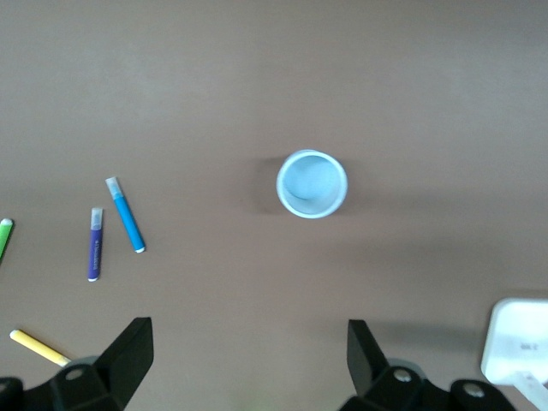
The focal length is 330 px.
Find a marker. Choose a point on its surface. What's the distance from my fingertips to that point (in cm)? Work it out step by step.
Where the fingertips would meet: at (254, 327), depth ~ 16.4 cm
Marker: at (124, 211), depth ~ 54.4 cm
Ahead = object depth - fingertip depth = 54.4 - 16.4 = 38.0 cm
Right of the fingertips ~ -23.9 cm
Down from the fingertips ~ -5.1 cm
Distance = sqrt(ahead**2 + right**2 + down**2) = sqrt(38.0**2 + (-23.9)**2 + (-5.1)**2) = 45.2 cm
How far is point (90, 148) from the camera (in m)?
0.529
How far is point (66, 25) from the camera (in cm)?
48.6
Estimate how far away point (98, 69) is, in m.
0.500
